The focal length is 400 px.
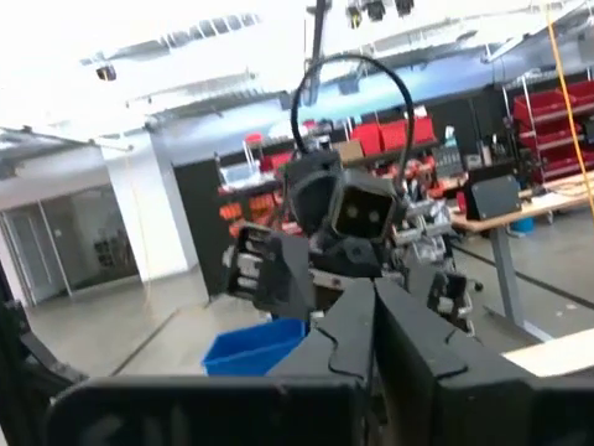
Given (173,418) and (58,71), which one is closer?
(173,418)

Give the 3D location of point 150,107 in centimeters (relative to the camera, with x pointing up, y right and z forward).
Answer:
(137.5, -172.9, 489.1)

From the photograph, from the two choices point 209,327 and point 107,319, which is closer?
point 209,327

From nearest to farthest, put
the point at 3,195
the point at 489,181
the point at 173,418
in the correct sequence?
1. the point at 173,418
2. the point at 489,181
3. the point at 3,195

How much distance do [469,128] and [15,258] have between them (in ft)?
19.361

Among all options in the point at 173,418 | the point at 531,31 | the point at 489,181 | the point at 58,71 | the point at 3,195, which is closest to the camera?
the point at 173,418

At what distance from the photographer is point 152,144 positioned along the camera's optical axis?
5.395 metres

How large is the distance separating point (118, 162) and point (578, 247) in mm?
5422

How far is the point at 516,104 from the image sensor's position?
170.70 inches

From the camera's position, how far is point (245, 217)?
251.2 cm

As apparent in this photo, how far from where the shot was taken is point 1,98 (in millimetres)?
4110

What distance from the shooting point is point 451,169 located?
14.826ft

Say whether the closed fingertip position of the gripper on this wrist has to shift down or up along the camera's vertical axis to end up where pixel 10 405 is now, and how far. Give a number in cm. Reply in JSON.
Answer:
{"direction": "down", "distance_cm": 16.1}

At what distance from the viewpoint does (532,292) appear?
9.035 feet

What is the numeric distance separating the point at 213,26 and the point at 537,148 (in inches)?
136.22

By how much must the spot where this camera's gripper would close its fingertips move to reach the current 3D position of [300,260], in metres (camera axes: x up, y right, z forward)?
(-0.007, -0.017, 0.167)

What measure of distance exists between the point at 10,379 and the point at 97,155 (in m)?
5.578

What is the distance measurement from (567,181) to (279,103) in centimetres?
365.8

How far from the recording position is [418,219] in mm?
1967

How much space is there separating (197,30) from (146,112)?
5.709 feet

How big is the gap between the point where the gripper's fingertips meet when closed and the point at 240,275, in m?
0.206

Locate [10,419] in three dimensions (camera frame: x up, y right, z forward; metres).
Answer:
(-0.194, -0.282, 0.415)

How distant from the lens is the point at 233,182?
2.577 m

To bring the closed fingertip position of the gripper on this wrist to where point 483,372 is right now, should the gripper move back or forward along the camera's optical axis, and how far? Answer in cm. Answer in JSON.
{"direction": "back", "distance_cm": 5.2}

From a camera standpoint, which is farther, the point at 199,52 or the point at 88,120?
the point at 88,120

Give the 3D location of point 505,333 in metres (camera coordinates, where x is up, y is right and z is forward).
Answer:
(-0.665, 1.250, 2.280)

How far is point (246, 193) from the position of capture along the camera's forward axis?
97.21 inches
